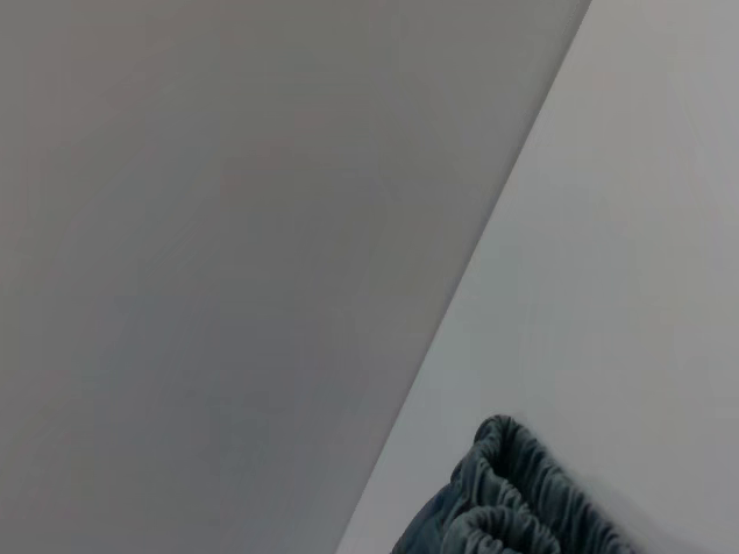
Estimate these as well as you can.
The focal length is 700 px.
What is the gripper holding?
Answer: can't tell, no gripper in view
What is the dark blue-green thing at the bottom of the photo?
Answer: gathered fabric
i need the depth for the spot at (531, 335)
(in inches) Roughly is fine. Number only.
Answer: 13
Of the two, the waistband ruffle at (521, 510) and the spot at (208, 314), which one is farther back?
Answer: spot at (208, 314)
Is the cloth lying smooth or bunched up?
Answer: bunched up
